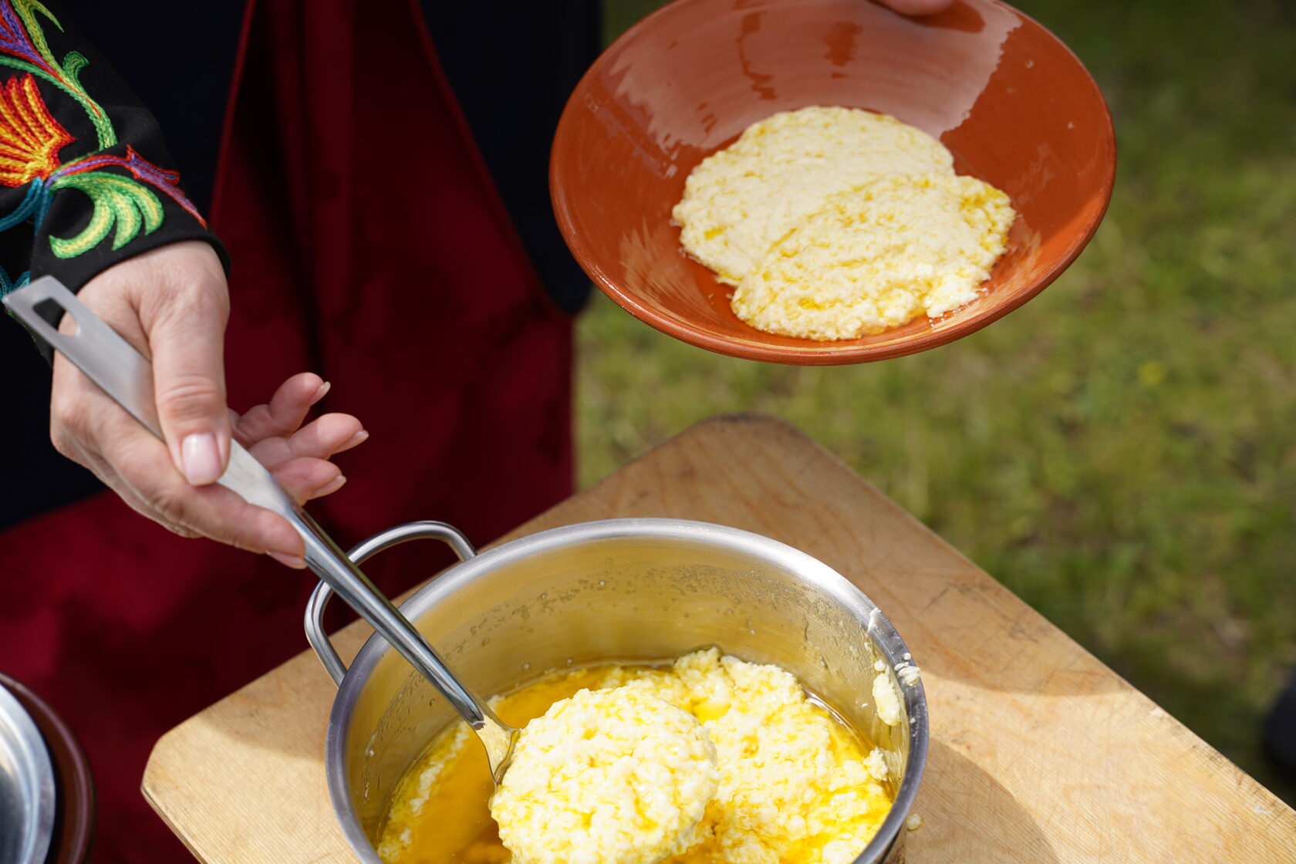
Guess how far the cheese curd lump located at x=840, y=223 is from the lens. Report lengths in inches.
Approx. 28.6in.

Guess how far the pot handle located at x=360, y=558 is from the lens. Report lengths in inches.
Approx. 25.3in.

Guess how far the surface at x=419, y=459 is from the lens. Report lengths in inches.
Approx. 36.0in.

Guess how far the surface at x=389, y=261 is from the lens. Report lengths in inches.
Approx. 32.7in.

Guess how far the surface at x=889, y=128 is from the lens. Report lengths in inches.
Approx. 30.1in.

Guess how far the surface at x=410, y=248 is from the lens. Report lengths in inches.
Approx. 33.1in.

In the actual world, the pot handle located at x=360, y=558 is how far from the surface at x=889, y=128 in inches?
Approx. 12.1in.

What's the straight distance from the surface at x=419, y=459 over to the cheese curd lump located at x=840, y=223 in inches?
Approx. 11.7in.

